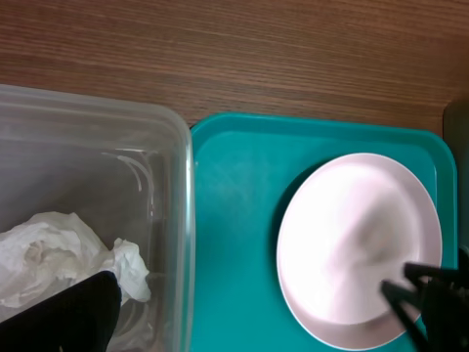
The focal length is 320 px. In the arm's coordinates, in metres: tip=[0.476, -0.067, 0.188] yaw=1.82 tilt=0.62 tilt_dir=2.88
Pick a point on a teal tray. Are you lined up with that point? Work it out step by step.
Teal tray: at (259, 152)
Spot straight below the gripper: (196, 231)
Error right in the image ≈ 0.055 m
Error up in the image ≈ 0.073 m
Image right, in the arm's axes = (cos(yaw), sin(yaw)) = (cos(1.82), sin(1.82)) = (-0.247, 0.969)
Image up, in the arm's axes = (-sin(yaw), cos(yaw)) = (-0.969, -0.247)
Move = error right × image right + error up × image up = 0.055 × (-0.247, 0.969) + 0.073 × (-0.969, -0.247) = (-0.084, 0.035) m
Goal = tip + move = (0.476, -0.067) + (-0.084, 0.035) = (0.392, -0.032) m
Length of the move = √((-0.084)² + 0.035²) = 0.091 m
Lined up (within 0.02 m)? 0.091 ≥ 0.02, so no
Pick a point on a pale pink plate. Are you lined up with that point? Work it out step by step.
Pale pink plate: at (360, 228)
Spot straight below the gripper: (196, 231)
Error right in the image ≈ 0.163 m
Error up in the image ≈ 0.001 m
Image right, in the arm's axes = (cos(yaw), sin(yaw)) = (cos(1.82), sin(1.82)) = (-0.247, 0.969)
Image up, in the arm's axes = (-sin(yaw), cos(yaw)) = (-0.969, -0.247)
Move = error right × image right + error up × image up = 0.163 × (-0.247, 0.969) + 0.001 × (-0.969, -0.247) = (-0.041, 0.158) m
Goal = tip + move = (0.476, -0.067) + (-0.041, 0.158) = (0.435, 0.091) m
Length of the move = √((-0.041)² + 0.158²) = 0.163 m
Lined up (within 0.02 m)? 0.163 ≥ 0.02, so no
